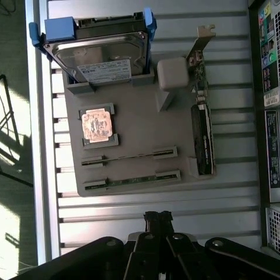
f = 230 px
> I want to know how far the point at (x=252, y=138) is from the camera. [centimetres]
36.4 centimetres
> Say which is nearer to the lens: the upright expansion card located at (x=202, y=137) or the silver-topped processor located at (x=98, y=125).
the upright expansion card
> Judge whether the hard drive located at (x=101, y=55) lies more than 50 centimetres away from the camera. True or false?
false
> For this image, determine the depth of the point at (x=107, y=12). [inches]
14.7 inches
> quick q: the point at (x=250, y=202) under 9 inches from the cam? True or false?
false
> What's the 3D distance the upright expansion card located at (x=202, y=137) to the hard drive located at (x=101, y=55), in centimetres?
15.4 centimetres
